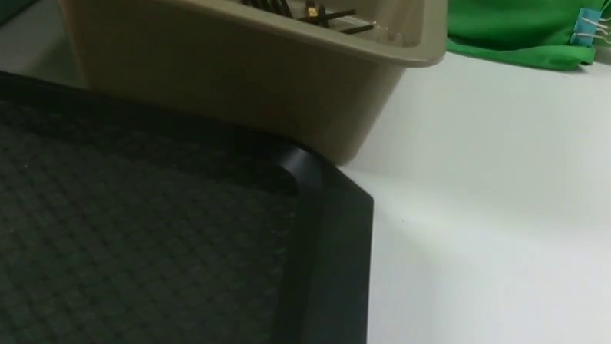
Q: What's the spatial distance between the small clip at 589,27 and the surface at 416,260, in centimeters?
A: 36.1 centimeters.
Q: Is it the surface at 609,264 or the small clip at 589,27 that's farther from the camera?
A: The small clip at 589,27.
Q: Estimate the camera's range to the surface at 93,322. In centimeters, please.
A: 29.3 centimeters.
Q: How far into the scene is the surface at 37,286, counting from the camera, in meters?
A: 0.305 meters.
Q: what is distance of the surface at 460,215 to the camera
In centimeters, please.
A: 41.0 centimeters.
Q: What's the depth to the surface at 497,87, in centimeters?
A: 57.1 centimeters.
